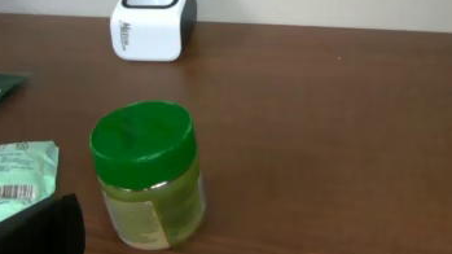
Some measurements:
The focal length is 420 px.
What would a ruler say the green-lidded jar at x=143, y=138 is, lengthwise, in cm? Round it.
Approximately 10 cm
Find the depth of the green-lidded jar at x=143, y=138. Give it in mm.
Approximately 264 mm
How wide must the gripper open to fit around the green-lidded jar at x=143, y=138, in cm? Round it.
Approximately 6 cm
